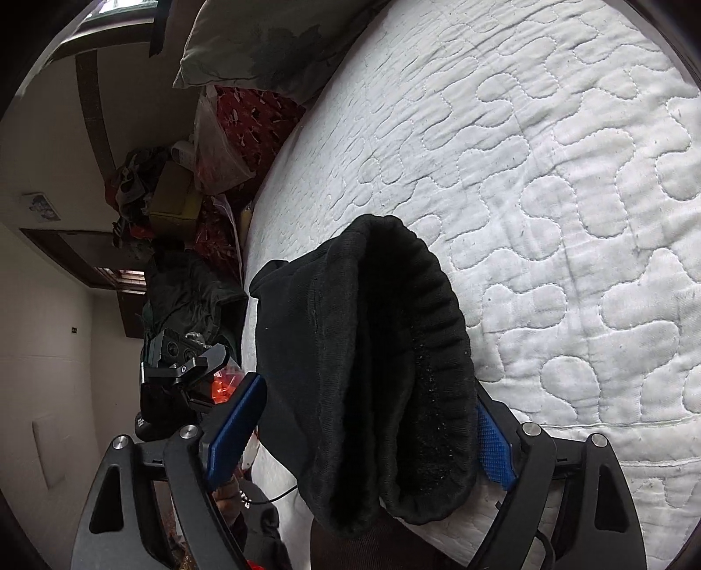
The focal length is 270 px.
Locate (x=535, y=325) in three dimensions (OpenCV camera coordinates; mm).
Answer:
(61, 8, 78)

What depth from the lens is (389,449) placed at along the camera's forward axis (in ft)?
0.293

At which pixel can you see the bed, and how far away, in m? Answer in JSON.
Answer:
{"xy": [548, 176], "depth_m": 0.071}

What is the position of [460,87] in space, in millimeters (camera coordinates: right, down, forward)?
(54, -111, 100)

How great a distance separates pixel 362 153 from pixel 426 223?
8.9cm

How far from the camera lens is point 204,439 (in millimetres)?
69

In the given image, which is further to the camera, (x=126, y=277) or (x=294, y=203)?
(x=126, y=277)

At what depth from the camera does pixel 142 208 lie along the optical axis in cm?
73.2

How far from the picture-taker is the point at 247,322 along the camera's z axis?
0.570m

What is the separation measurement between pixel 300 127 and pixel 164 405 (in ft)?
1.441

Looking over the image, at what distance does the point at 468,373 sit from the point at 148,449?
0.375ft

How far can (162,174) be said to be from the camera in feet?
2.476

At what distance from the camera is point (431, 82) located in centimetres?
11.5

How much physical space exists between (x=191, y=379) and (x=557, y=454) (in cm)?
22.3

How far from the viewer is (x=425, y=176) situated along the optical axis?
0.126 meters

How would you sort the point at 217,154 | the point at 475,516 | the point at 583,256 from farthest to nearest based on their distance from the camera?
the point at 217,154 → the point at 475,516 → the point at 583,256

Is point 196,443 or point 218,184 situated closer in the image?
point 196,443

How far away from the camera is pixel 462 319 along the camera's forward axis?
0.089 m
